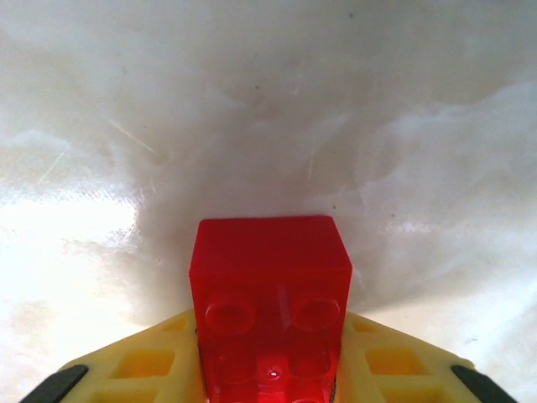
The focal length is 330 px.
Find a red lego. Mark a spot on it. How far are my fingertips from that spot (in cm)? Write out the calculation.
Where the fingertips would meet: pixel (270, 329), depth: about 9.3 cm
Red lego: pixel (271, 277), depth: about 6.6 cm
Ahead = object depth - fingertip depth = 6.6 - 9.3 = -2.7 cm
Right of the fingertips: about 0.0 cm
Down from the fingertips: about -2.1 cm
Straight-line distance = sqrt(ahead^2 + right^2 + down^2) = sqrt((-2.7)^2 + 0.0^2 + (-2.1)^2) = 3.4 cm
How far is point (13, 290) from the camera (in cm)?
8.4
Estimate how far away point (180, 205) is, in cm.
7.6
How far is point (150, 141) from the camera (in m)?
0.068
